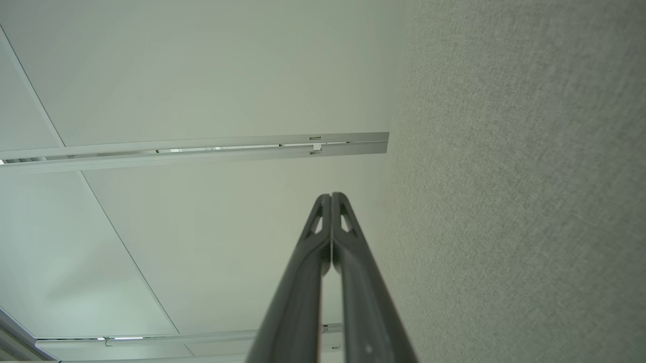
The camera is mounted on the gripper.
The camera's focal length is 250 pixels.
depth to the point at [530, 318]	14.9 centimeters
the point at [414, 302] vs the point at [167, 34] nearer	the point at [414, 302]
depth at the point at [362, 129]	78.3 centimeters
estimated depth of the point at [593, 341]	11.3 centimeters
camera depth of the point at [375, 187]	89.5 centimeters
